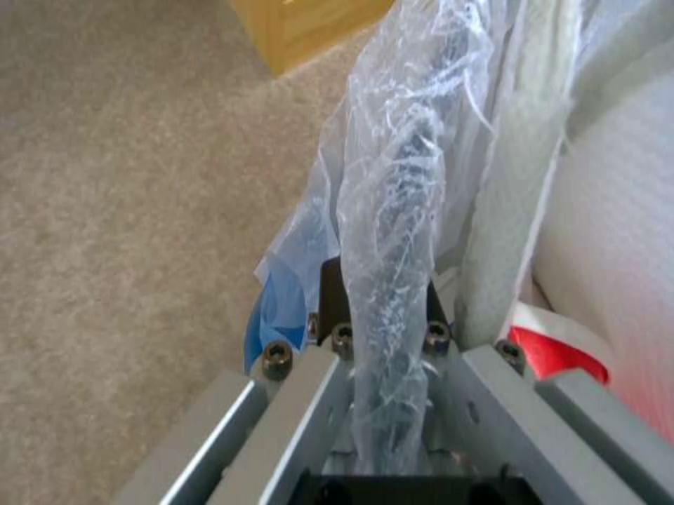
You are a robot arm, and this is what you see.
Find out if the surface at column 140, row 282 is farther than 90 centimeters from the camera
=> No.
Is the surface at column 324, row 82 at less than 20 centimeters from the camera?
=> No.
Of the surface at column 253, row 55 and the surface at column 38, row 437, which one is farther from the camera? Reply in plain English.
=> The surface at column 253, row 55 is further.
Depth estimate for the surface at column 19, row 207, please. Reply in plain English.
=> It's 39.1 centimeters away.
